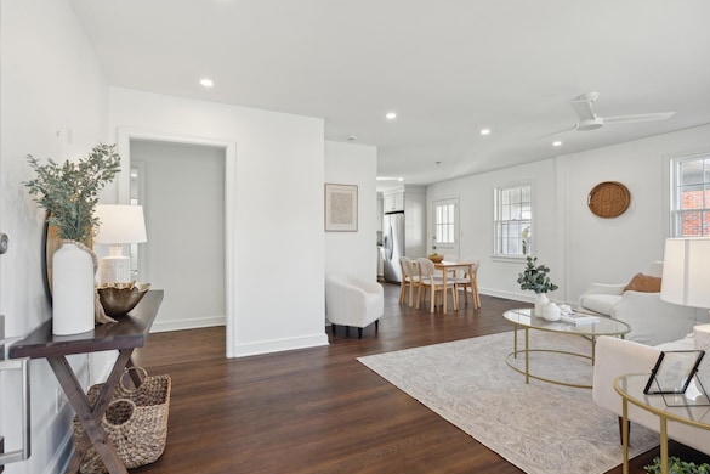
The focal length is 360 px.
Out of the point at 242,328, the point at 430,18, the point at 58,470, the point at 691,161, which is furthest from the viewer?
the point at 691,161

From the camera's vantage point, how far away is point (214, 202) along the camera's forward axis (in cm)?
496

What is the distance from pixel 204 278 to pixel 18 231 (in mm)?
3602

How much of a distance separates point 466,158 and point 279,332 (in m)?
4.47

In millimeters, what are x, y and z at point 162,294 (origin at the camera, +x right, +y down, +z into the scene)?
(-1317, 392, 2430)

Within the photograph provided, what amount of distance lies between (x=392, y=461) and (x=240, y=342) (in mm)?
2177

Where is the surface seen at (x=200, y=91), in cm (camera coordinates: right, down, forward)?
(-145, -136, 336)

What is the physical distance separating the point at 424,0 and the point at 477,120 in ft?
8.14

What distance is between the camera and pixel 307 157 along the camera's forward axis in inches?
160

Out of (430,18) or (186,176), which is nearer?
(430,18)

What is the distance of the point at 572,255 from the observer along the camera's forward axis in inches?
242

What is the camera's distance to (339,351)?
3.85 m

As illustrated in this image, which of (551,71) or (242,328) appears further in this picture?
(242,328)

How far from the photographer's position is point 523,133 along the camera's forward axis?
16.0 ft

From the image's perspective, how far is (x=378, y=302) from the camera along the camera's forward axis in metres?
4.56

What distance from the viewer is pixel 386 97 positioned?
3615 millimetres

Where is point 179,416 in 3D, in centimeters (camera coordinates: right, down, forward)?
(-121, 123, 246)

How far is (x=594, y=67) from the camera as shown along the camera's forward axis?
2.99 metres

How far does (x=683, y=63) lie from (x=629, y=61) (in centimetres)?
47

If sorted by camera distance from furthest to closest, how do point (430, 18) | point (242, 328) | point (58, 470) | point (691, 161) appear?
1. point (691, 161)
2. point (242, 328)
3. point (430, 18)
4. point (58, 470)

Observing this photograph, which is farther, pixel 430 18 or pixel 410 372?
pixel 410 372

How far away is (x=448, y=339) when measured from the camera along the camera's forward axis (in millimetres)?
4298

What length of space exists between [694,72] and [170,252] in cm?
578
